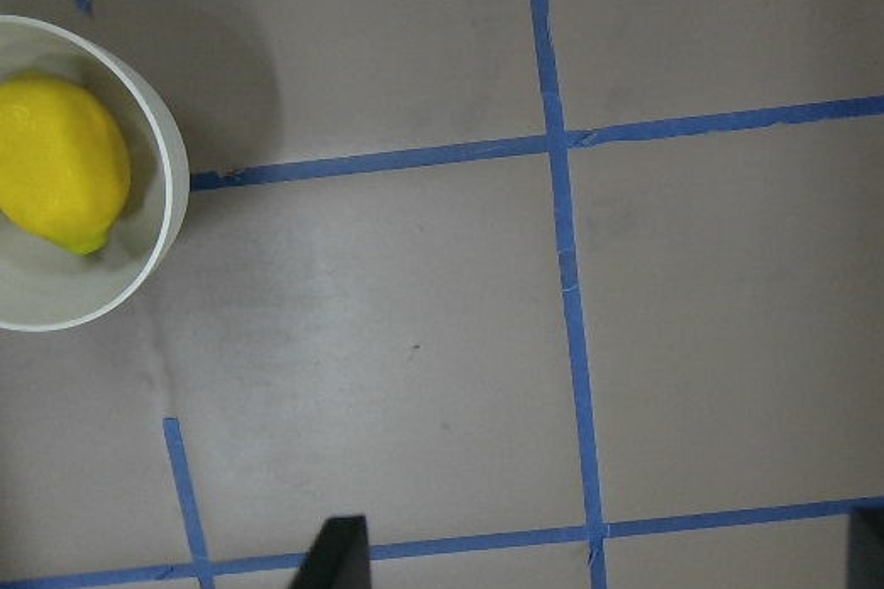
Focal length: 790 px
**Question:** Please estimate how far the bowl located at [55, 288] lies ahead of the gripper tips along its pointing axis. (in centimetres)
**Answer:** 25.7 cm

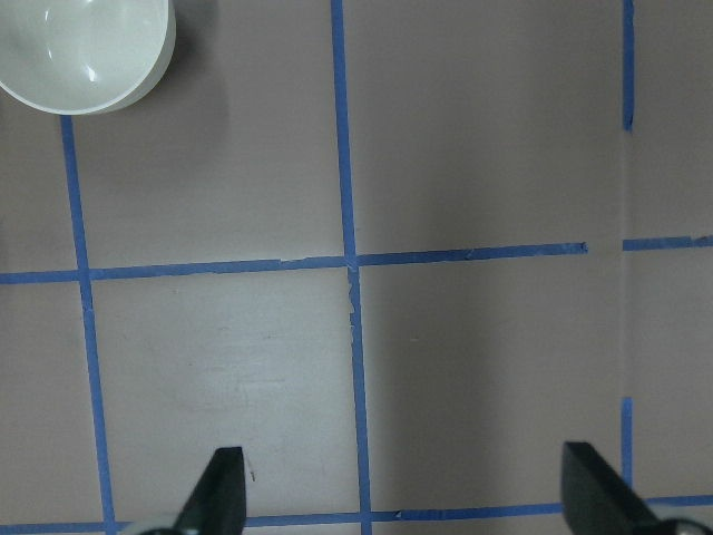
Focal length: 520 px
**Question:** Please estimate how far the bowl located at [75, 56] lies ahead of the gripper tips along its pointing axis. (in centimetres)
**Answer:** 30.4 cm

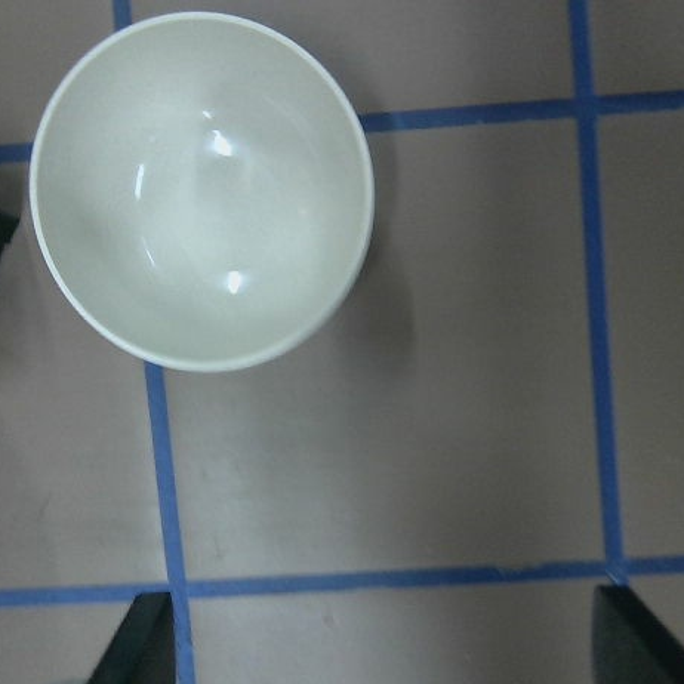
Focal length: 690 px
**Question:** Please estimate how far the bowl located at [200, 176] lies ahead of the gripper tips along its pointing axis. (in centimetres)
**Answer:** 22.6 cm

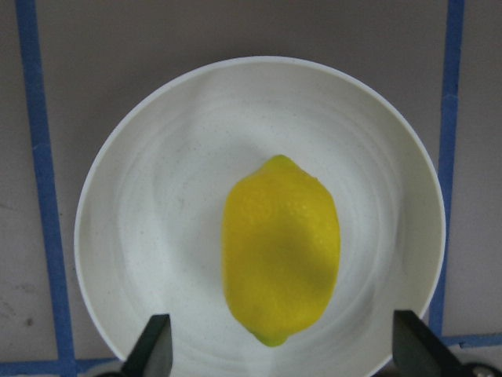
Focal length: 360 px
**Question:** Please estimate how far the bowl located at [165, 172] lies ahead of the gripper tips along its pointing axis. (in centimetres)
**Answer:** 4.9 cm

